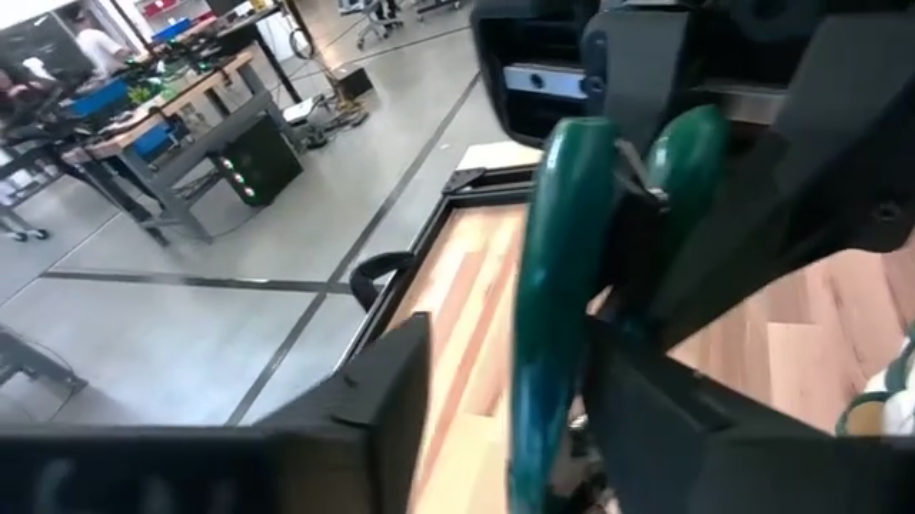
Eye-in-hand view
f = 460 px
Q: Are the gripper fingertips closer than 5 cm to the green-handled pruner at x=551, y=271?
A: Yes
